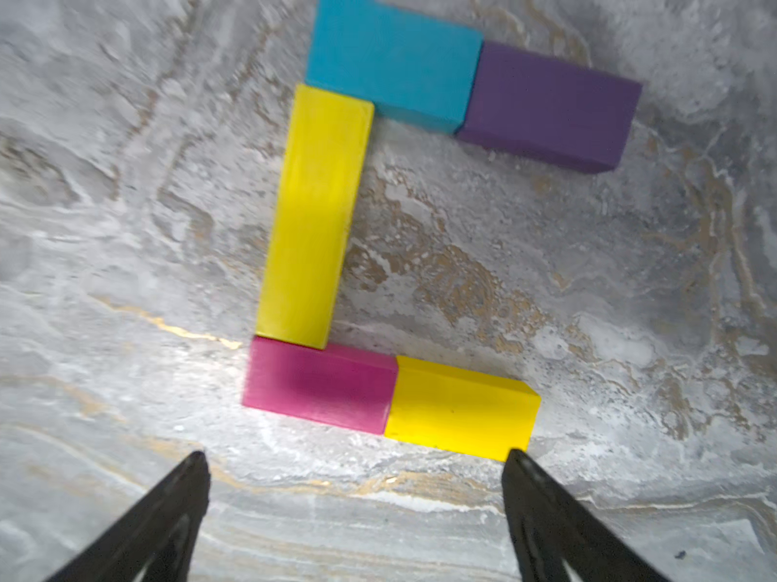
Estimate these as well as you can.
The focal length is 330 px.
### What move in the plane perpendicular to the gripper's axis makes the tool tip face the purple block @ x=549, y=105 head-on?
69 mm to the right, 90 mm up.

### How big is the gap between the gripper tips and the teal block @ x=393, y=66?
Roughly 127 mm.

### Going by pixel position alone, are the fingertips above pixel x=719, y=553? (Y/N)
Y.

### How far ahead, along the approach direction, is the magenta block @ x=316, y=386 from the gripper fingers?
Roughly 39 mm.

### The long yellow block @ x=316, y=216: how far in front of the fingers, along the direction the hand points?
Roughly 59 mm.

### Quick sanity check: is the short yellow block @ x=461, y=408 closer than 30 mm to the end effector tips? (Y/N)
N.

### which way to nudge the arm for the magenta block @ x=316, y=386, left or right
Left.

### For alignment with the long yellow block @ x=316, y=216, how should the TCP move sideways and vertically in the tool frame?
18 mm to the left, 54 mm up.

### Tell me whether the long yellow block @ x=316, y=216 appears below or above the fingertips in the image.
Above.

